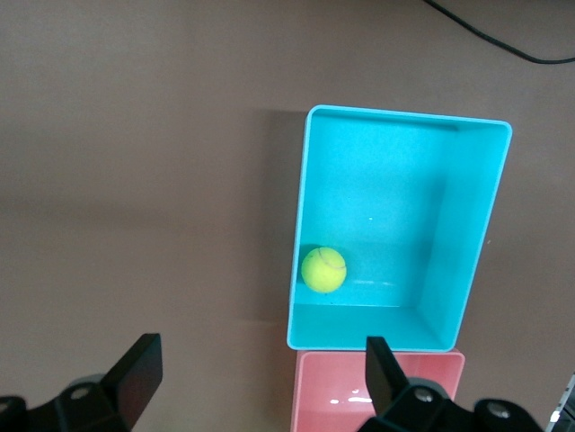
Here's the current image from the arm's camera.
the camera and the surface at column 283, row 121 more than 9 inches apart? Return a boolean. True
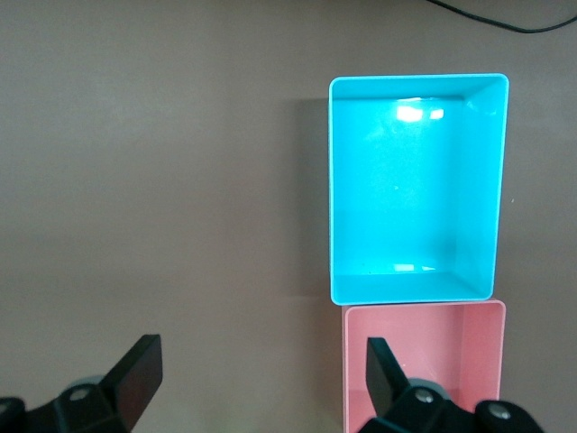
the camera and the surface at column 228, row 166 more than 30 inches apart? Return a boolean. False
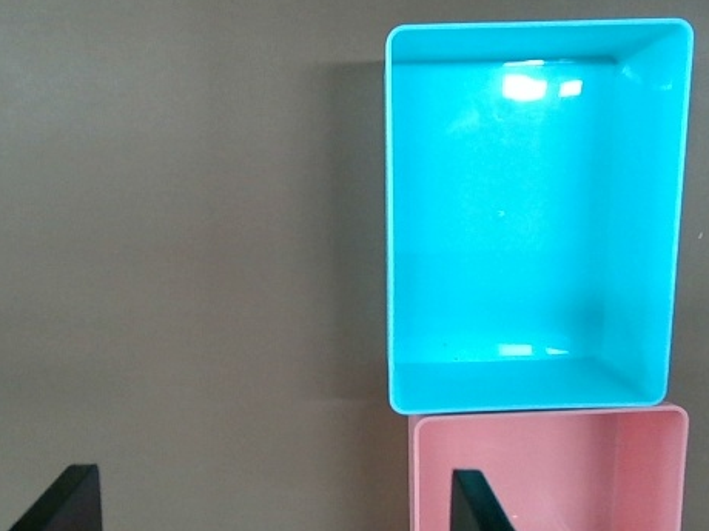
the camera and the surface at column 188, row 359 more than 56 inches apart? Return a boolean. False
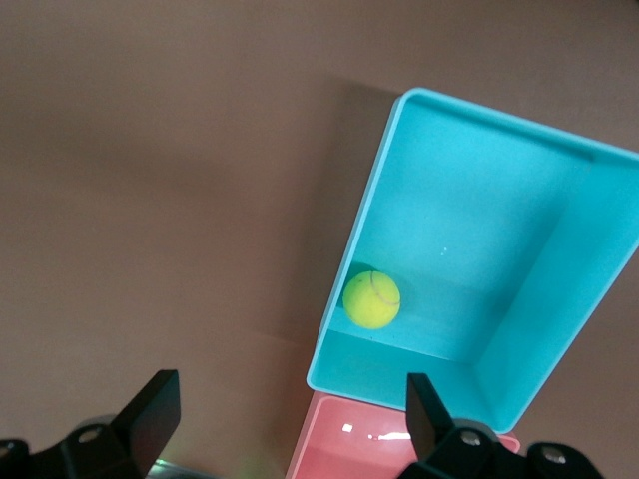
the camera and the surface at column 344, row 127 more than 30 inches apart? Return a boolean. False
